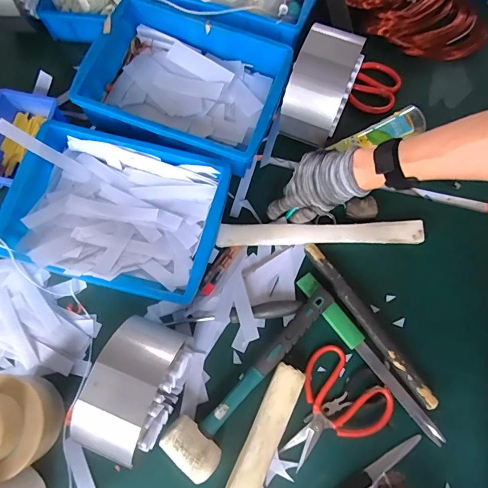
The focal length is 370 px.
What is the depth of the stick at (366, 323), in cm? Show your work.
Opposite edges: (309, 243), (435, 409)
True span across the line of sight ≈ 29.0 cm
Span in pixels = √((435 − 309)² + (409 − 243)²) = 208 px
Distance = focal length × true span / span in pixels = 370 × 29.0 / 208 = 51.6 cm
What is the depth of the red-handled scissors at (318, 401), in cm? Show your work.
Opposite edges: (369, 388), (296, 472)
True span across the line of sight ≈ 14.5 cm
Span in pixels = √((369 − 296)² + (472 − 388)²) = 111 px
Distance = focal length × true span / span in pixels = 370 × 14.5 / 111 = 48.3 cm
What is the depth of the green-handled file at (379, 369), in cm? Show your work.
Opposite edges: (302, 277), (441, 446)
True span across the line of sight ≈ 30.0 cm
Span in pixels = √((441 − 302)² + (446 − 277)²) = 219 px
Distance = focal length × true span / span in pixels = 370 × 30.0 / 219 = 50.7 cm
